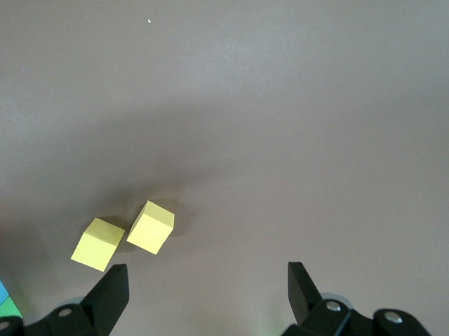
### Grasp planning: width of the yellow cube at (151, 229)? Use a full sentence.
Measured across, the yellow cube at (151, 229) comes to 2.5 in.

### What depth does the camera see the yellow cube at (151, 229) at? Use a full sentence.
The yellow cube at (151, 229) lies at roughly 19.0 in from the camera.

